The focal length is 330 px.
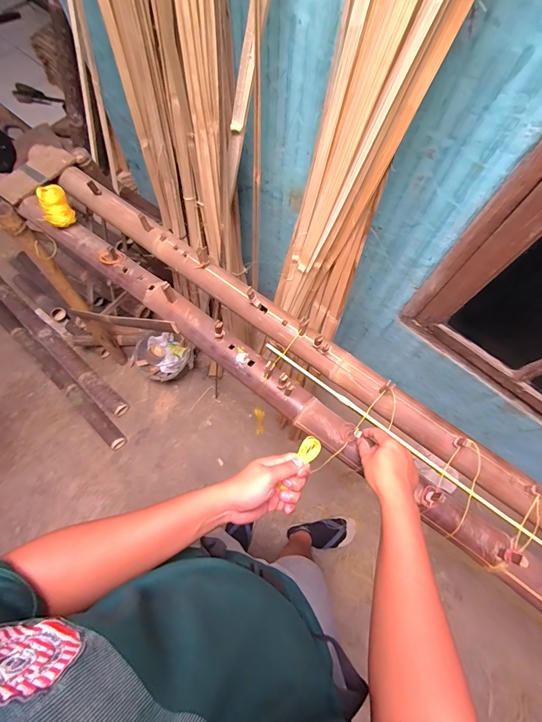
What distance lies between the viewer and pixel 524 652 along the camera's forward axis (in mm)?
1230

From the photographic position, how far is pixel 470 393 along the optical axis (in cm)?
106.2

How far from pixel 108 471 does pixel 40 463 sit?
0.916 feet

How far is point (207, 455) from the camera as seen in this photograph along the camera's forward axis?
1.459 metres

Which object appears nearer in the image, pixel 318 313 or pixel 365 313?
pixel 318 313

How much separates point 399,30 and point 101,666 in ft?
2.163

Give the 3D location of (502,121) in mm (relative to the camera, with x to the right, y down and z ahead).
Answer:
(359, -371, 516)

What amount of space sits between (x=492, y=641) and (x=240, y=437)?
1.220m

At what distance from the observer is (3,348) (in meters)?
1.594

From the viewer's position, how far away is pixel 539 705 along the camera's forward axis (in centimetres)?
119.8

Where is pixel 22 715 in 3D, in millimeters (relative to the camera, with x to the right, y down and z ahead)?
(-129, 184, 173)

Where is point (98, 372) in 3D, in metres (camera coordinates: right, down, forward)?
(-0.834, 0.057, 1.609)

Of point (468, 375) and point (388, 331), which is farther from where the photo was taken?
point (388, 331)

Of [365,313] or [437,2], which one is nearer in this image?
[437,2]

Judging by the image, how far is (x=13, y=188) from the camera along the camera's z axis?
0.872 m

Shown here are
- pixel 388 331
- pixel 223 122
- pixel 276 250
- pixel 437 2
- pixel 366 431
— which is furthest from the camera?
pixel 276 250

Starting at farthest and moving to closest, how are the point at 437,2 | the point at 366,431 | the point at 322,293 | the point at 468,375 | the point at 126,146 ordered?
1. the point at 126,146
2. the point at 468,375
3. the point at 322,293
4. the point at 366,431
5. the point at 437,2

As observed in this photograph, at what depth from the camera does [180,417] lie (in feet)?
4.946

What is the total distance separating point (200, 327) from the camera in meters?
0.708

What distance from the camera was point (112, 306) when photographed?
1.407 meters

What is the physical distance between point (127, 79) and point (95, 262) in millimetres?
440

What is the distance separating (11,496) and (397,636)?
155.8 cm

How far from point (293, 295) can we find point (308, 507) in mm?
938
